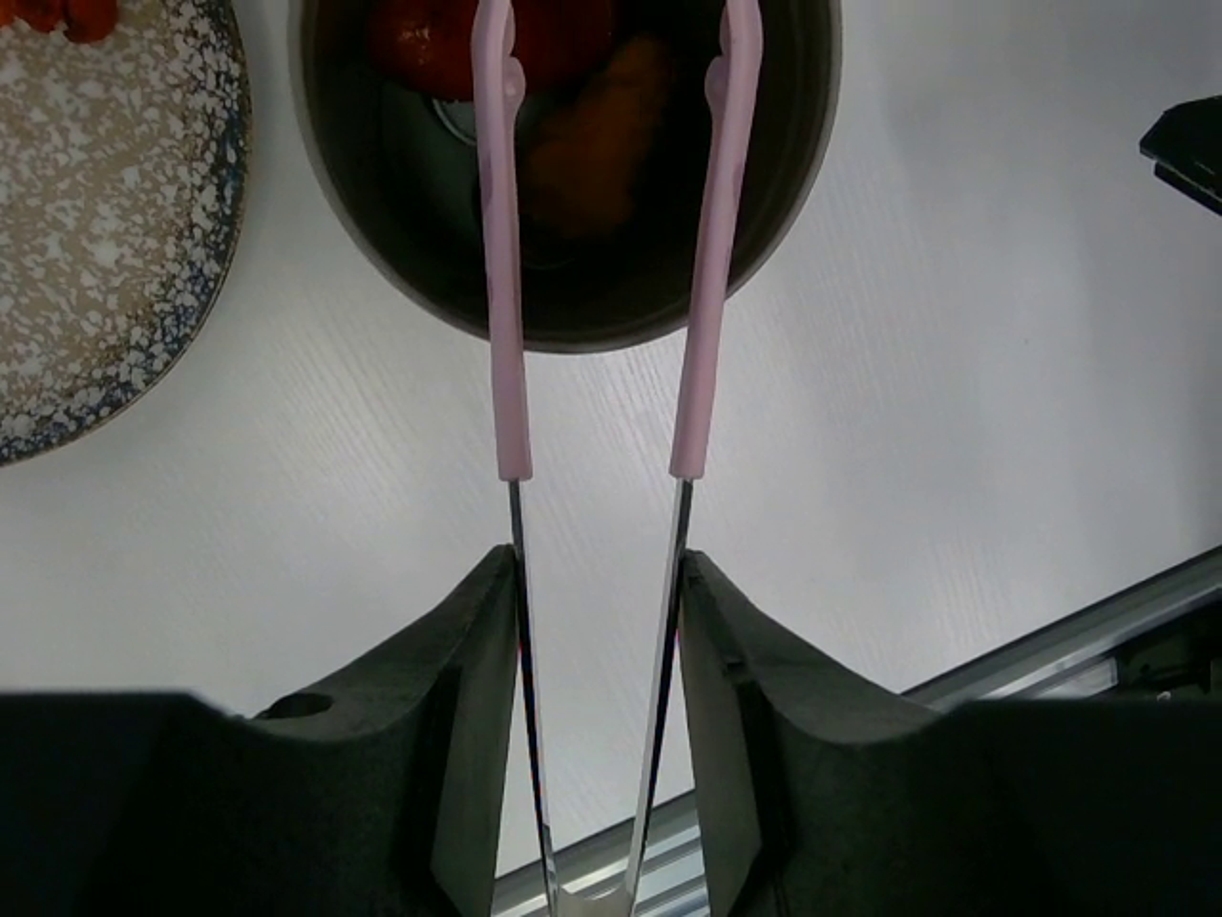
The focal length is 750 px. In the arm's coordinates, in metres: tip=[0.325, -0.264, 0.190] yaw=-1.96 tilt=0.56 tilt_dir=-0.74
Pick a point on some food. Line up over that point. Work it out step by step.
Food: at (417, 39)
Spot straight below the gripper: (520, 373)
Error right in the image ≈ -0.032 m
Error up in the image ≈ 0.109 m
Image right, in the arm's axes = (cos(yaw), sin(yaw)) = (cos(-1.96), sin(-1.96)) = (-0.379, -0.925)
Image up, in the arm's axes = (-sin(yaw), cos(yaw)) = (0.925, -0.379)
Move = error right · image right + error up · image up = -0.032 · (-0.379, -0.925) + 0.109 · (0.925, -0.379) = (0.113, -0.012) m
Target = tip + move = (0.325, -0.264) + (0.113, -0.012) = (0.438, -0.276) m
Length of the move = √(0.113² + (-0.012)²) = 0.114 m
Already lined up (within 0.02 m)? 0.114 ≥ 0.02, so no
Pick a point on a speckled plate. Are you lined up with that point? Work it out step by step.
Speckled plate: at (125, 128)
Spot straight below the gripper: (520, 373)
Error right in the image ≈ -0.132 m
Error up in the image ≈ 0.091 m
Image right, in the arm's axes = (cos(yaw), sin(yaw)) = (cos(-1.96), sin(-1.96)) = (-0.379, -0.925)
Image up, in the arm's axes = (-sin(yaw), cos(yaw)) = (0.925, -0.379)
Move = error right · image right + error up · image up = -0.132 · (-0.379, -0.925) + 0.091 · (0.925, -0.379) = (0.134, 0.088) m
Target = tip + move = (0.325, -0.264) + (0.134, 0.088) = (0.459, -0.176) m
Length of the move = √(0.134² + 0.088²) = 0.160 m
Lined up (within 0.02 m)? 0.160 ≥ 0.02, so no
